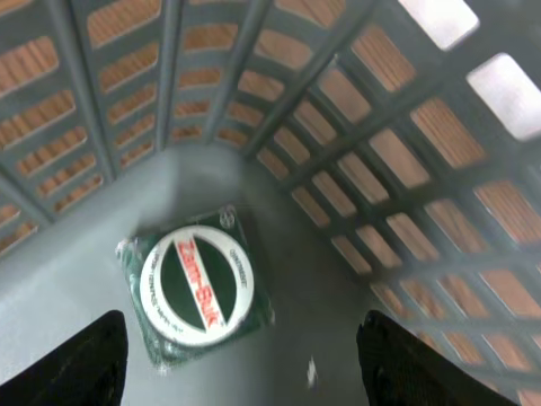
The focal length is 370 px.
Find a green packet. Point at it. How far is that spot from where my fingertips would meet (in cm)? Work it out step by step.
Where the fingertips would meet: at (237, 333), depth ≈ 9.5 cm
Green packet: at (201, 302), depth ≈ 17.1 cm
Forward = object depth − fingertip depth = 17.1 − 9.5 = 7.6 cm
Right of the fingertips ≈ -1.8 cm
Down from the fingertips ≈ 1.3 cm
Straight-line distance = √(forward² + right² + down²) = √(7.6² + (-1.8)² + 1.3²) = 7.9 cm
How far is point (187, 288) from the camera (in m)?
0.172
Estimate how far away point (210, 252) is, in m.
0.178
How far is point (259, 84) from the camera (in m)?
0.161
